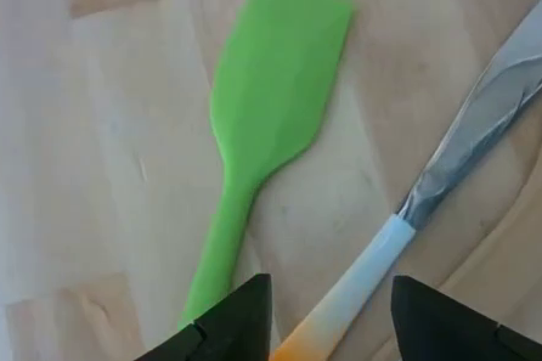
(1) Keeping the green spatula seen at <258, 134> visible while masking the metal utensil seen at <384, 248>, from which side of the image should a card slide in: left or right?
Solution: right
(2) Turn this photo 90° to the right: does the green spatula seen at <258, 134> end up above or below the metal utensil seen at <384, 248>?
Solution: above
